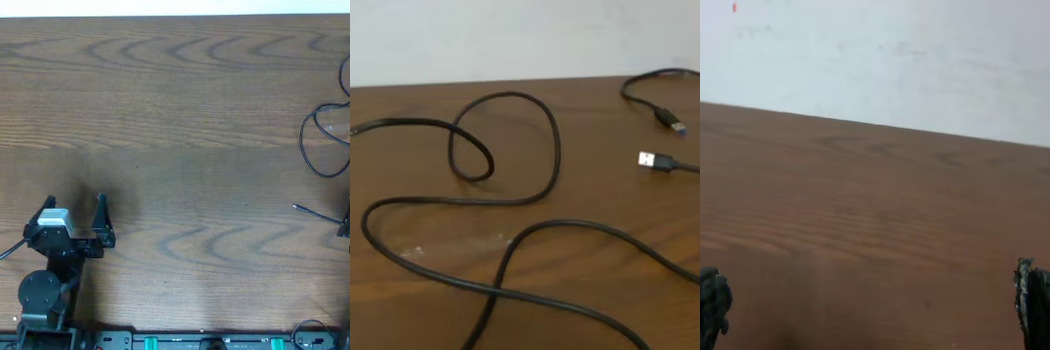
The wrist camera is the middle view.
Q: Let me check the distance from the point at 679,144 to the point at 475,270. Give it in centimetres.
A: 27.1 centimetres
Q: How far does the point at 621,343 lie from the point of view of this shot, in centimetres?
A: 30.1 centimetres
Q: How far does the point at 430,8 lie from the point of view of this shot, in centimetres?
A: 55.6 centimetres
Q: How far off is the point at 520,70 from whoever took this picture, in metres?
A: 0.623 metres
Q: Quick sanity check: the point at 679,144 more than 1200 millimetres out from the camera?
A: Nope
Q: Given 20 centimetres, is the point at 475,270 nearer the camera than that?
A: Nope
